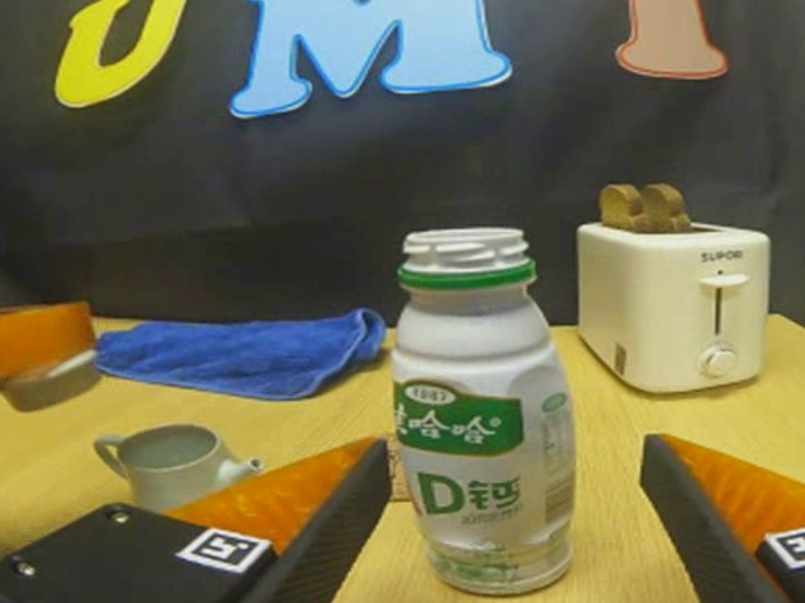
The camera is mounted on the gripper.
For a two-finger grasp, how wide is the white bottle (cm)? Reply in plain English.
5.6 centimeters, roughly.
Please report the distance between the lens and the white toaster. [cm] Reply in plain English.
The depth is 36.3 centimeters.
How distant is the white bottle near (478, 376) from the blue towel near (263, 357) (cm)? Reply in plain English.
roughly 39.5 centimeters
Give me the depth of the blue towel. [cm] Reply in plain English.
47.7 centimeters from the camera.
